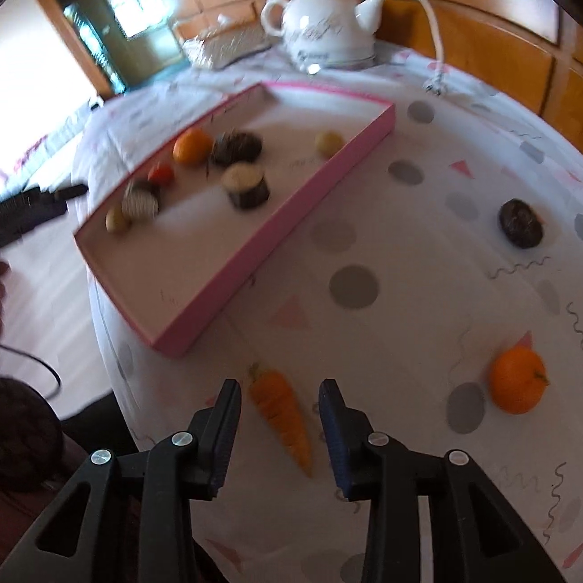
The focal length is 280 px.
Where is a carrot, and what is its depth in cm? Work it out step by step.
Pixel: (271, 391)
Edges: (271, 427), (300, 410)
Apparent size = sqrt((300 - 271)**2 + (427 - 410)**2) = 34 px
True size ~ 1.9 cm
Depth = focal length * true size / apparent size = 280 * 1.9 / 34 = 15.6 cm
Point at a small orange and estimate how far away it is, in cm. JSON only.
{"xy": [194, 144], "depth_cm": 21.9}
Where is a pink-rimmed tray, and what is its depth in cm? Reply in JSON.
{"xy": [169, 274], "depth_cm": 19.8}
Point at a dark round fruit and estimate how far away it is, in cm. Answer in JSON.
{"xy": [234, 146], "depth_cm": 21.0}
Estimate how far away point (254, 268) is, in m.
0.177
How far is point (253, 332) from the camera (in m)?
0.168
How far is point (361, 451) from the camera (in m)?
0.073
